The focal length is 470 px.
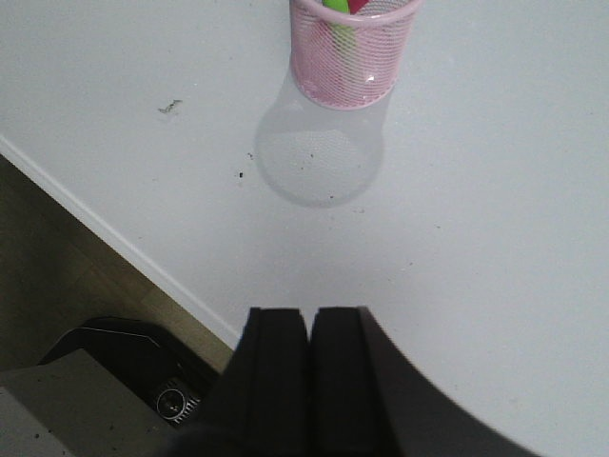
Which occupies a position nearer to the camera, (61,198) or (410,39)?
(61,198)

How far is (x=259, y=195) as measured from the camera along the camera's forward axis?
0.324 meters

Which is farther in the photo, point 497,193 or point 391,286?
point 497,193

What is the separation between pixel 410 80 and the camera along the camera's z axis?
0.354 m

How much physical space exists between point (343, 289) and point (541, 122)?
0.193 metres

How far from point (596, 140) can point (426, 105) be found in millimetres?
124

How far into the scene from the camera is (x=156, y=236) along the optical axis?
31.3cm

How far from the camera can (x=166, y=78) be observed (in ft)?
1.150

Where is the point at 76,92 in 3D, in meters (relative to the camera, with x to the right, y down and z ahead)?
(-0.164, -0.091, 0.345)

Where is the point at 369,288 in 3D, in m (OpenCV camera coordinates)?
(0.045, 0.046, 0.306)

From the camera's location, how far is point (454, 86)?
1.160 ft

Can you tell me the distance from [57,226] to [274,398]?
114.7 centimetres

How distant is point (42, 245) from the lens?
107.1 centimetres

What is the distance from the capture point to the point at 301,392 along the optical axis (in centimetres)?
8.4

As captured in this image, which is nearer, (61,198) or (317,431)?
(317,431)

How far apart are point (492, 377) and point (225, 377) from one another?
0.824 ft

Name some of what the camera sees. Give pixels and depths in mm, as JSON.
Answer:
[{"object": "holder", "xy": [353, 53], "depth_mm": 281}]

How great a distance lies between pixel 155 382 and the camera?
0.937 metres
